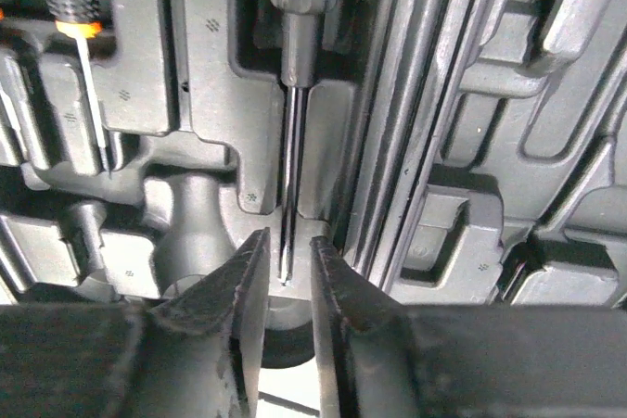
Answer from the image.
The Euclidean distance from the gripper fingertips to the long metal shaft at (296,93) is 5.7cm.
Along where the gripper points, the separation between its tips and the stubby screwdriver at (74,14) is 2.7cm.
The lateral correction needed for the stubby screwdriver at (74,14) is to the left.
